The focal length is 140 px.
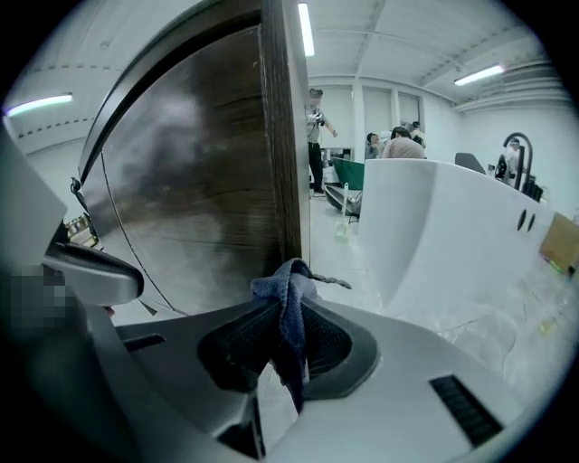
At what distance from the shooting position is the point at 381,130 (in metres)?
2.503

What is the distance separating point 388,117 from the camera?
2308 millimetres

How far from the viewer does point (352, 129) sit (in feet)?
8.800

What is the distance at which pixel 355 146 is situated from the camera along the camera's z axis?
2.731 m

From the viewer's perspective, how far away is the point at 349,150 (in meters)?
2.922

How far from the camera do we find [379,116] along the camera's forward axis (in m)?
2.359
